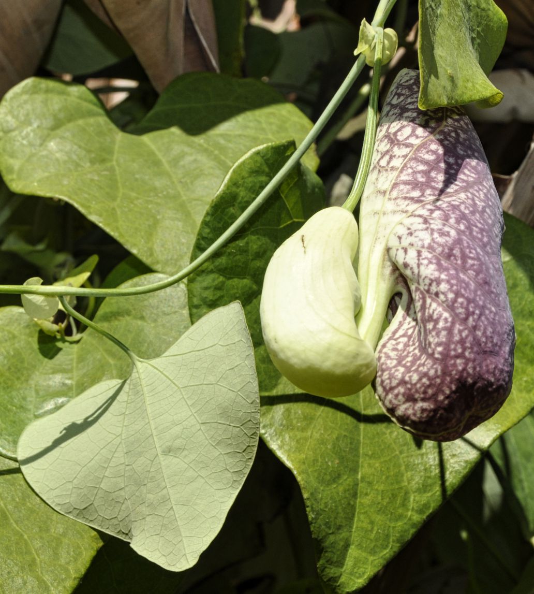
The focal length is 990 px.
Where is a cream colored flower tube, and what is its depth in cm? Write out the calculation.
Location: (316, 308)
Edge pixels: (313, 215), (322, 395)
Apparent size = sqrt((322 - 313)^2 + (395 - 215)^2) = 180 px
True size ≈ 3.9 cm
Distance from the camera = focal length * true size / apparent size = 990 * 3.9 / 180 = 21.4 cm
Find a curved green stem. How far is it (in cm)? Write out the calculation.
Location: (369, 129)
Edge pixels: (352, 209), (382, 29)
Apparent size = sqrt((382 - 352)^2 + (209 - 29)^2) = 182 px
True size ≈ 4.5 cm
Distance from the camera = focal length * true size / apparent size = 990 * 4.5 / 182 = 24.5 cm
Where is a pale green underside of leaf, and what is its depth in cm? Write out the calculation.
Location: (155, 443)
Edge pixels: (72, 517), (253, 355)
Apparent size = sqrt((253 - 72)^2 + (517 - 355)^2) = 243 px
True size ≈ 5.9 cm
Distance from the camera = focal length * true size / apparent size = 990 * 5.9 / 243 = 24.0 cm
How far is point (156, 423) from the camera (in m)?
0.24
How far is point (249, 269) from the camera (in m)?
0.27
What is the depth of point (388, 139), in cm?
24.6
